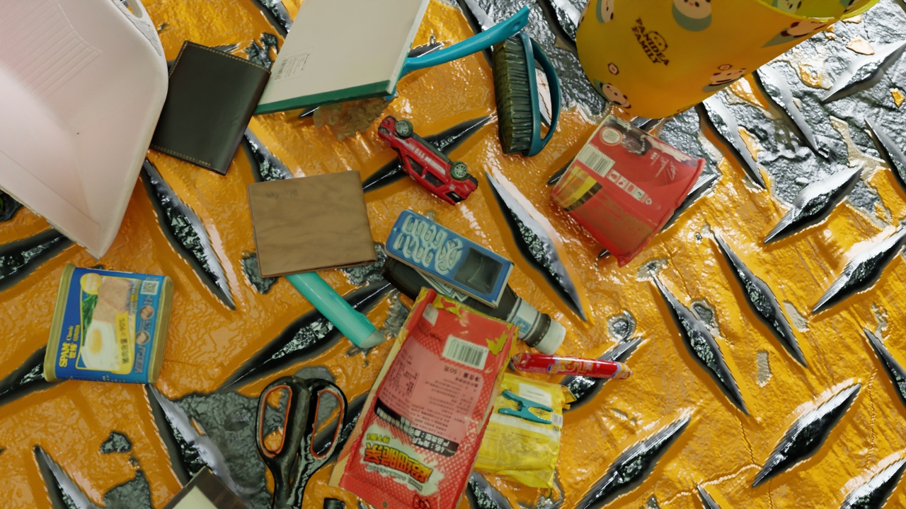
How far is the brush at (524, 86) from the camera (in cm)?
71.8
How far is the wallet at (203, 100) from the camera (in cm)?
64.9
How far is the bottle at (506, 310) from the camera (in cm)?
66.2
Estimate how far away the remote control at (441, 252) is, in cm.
62.6
